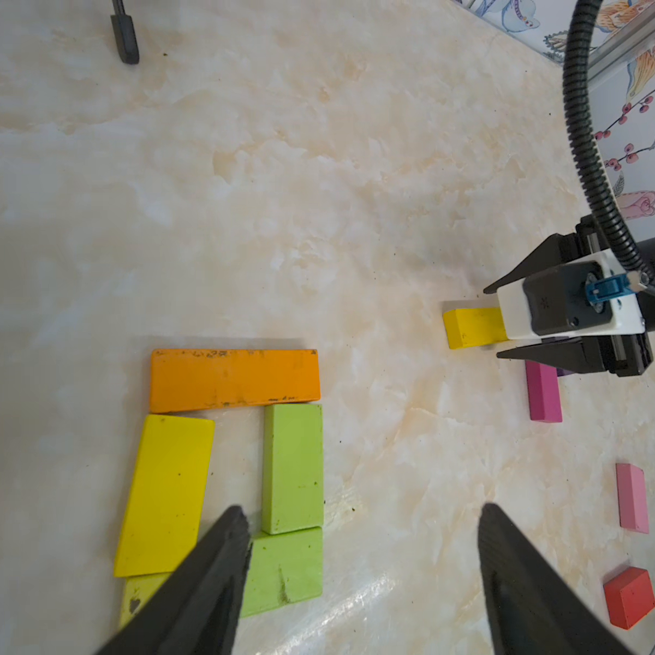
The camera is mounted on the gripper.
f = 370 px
Input: Would the lime green bar at (293, 469) go between two walls 7.4 centimetres apart? (Y/N)
Output: Y
Input: How long does the orange bar at (234, 379) measure from end to end (centimetres)? No need to be exact. Digits only.
Output: 9
Input: Please compute the straight-line distance between the yellow bar at (165, 492) and the orange bar at (234, 379). [centimetres] No need to be exact. Digits only.
Output: 6
